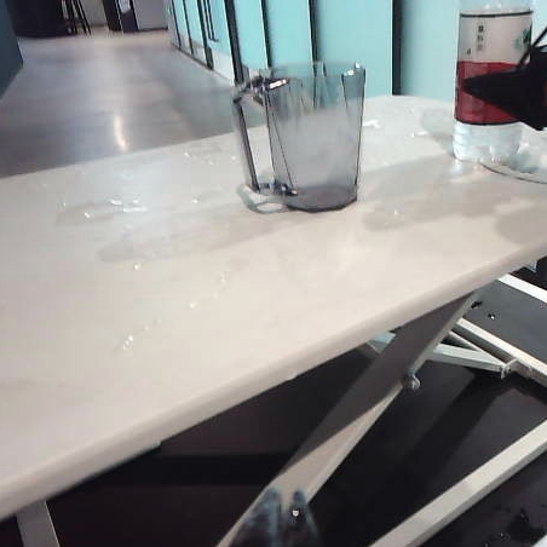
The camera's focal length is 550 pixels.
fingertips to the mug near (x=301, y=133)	0.354 metres
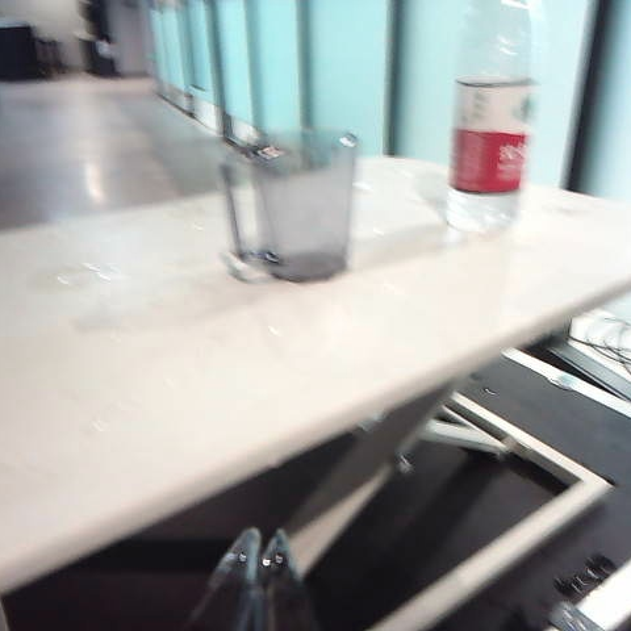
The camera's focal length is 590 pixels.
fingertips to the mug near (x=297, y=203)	0.355 metres
